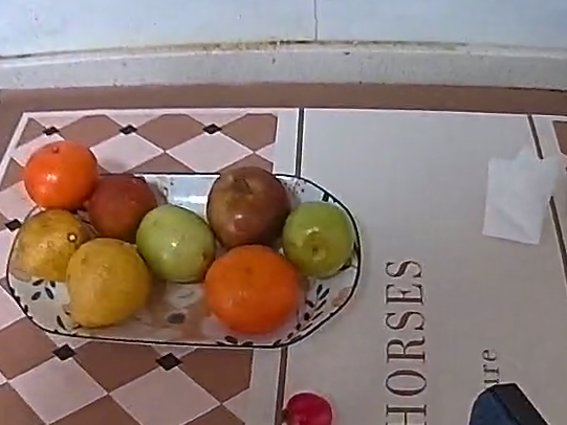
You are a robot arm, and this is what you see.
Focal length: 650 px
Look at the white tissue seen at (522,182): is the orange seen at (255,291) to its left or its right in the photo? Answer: Left.
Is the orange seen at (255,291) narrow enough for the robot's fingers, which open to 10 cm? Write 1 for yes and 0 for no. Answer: 1
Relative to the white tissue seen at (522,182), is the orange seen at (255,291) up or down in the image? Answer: Down.
